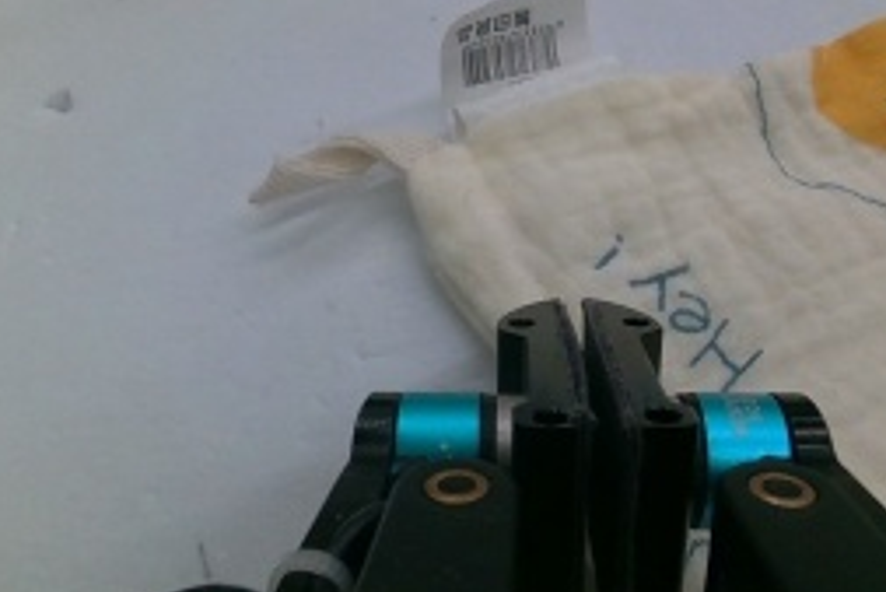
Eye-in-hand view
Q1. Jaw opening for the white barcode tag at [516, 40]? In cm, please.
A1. 1.6

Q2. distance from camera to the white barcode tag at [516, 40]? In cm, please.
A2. 15.1

